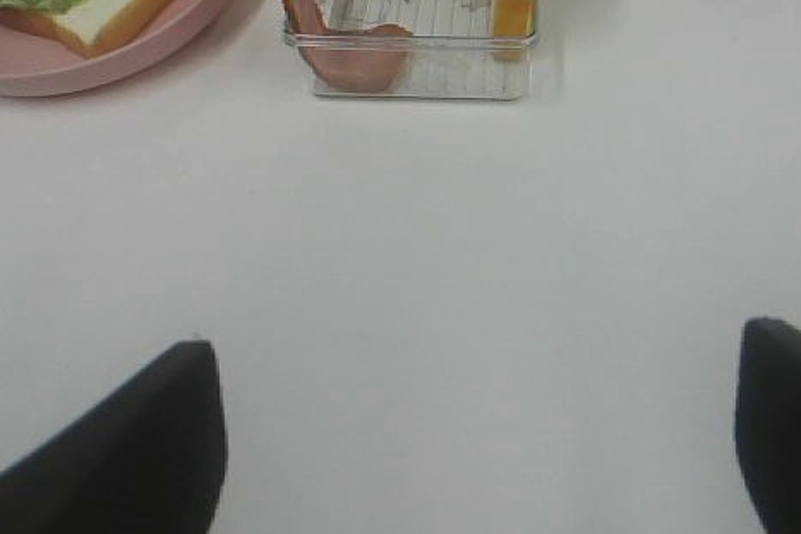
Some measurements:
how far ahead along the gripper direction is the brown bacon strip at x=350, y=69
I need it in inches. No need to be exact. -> 14 inches
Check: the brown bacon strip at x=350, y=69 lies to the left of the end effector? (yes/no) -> yes
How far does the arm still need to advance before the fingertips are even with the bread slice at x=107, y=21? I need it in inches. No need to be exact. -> 15 inches
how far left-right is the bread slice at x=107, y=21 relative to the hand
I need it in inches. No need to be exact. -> 8 inches left
